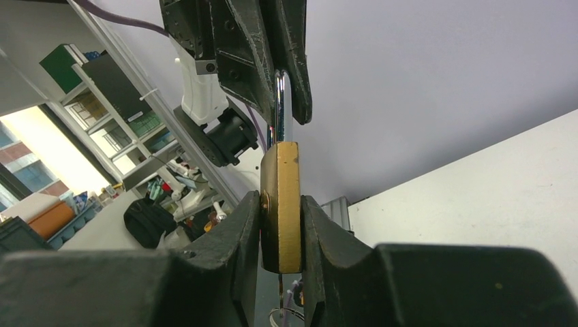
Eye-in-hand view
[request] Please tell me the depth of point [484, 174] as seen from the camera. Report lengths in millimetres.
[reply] Approximately 645 mm.
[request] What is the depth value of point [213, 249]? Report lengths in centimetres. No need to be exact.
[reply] Approximately 8 cm.
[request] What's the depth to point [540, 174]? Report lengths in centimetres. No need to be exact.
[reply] Approximately 57 cm.
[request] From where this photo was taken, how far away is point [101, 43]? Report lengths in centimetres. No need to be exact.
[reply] Approximately 71 cm.
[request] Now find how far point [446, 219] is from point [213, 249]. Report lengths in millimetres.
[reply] Approximately 633 mm.
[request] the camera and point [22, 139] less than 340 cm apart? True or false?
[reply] True.
